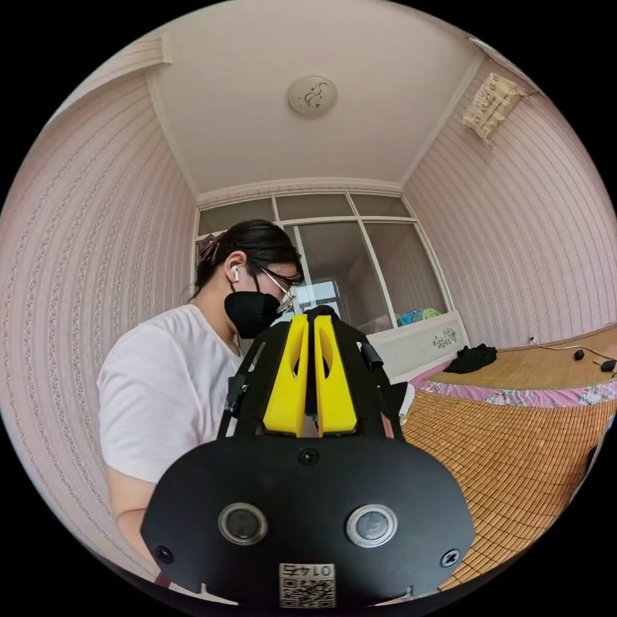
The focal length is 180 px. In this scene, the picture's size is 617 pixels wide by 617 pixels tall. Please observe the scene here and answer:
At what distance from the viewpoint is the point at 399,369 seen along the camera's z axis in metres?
2.080

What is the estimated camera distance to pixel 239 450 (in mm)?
44

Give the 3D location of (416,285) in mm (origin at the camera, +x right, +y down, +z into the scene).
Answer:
(1848, -483, 2718)

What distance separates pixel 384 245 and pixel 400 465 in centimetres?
325.8

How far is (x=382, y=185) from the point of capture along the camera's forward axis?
2659mm

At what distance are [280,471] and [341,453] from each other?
0.062 ft

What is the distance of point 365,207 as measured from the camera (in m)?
2.705

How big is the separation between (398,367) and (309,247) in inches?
83.06

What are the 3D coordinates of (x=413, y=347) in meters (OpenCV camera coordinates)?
(1.433, 0.451, 2.181)

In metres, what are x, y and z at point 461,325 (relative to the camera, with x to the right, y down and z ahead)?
(2.538, 0.189, 2.345)

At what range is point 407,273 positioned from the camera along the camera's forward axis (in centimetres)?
274.7

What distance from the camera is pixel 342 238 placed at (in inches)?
105.36

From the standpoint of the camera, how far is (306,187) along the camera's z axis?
2.486 meters

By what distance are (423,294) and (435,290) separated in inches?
10.10

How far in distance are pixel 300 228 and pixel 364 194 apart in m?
1.431

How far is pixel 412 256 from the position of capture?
9.080 ft

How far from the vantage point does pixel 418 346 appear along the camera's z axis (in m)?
2.189
